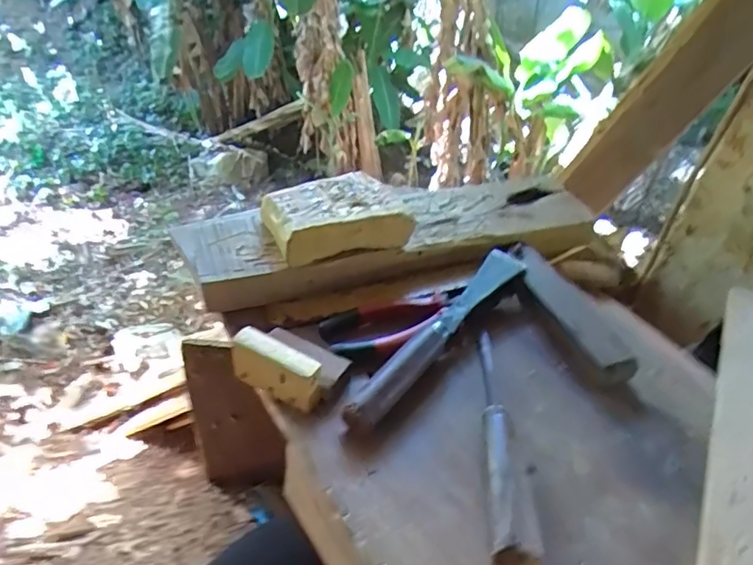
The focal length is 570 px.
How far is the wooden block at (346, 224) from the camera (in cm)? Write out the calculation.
Endpoints: (266, 229), (404, 203)
Physical size ≈ 14.7 cm
Size in the image = √((404 − 266)² + (229 − 203)²) = 140 px
Distance = focal length × physical size ÷ size in the image = 570 × 14.7 ÷ 140 = 59.9 cm
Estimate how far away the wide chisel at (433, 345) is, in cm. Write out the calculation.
Endpoints: (513, 256), (348, 427)
Physical size ≈ 22.3 cm
Size in the image = √((513 − 348)² + (427 − 256)²) = 238 px
Distance = focal length × physical size ÷ size in the image = 570 × 22.3 ÷ 238 = 53.4 cm
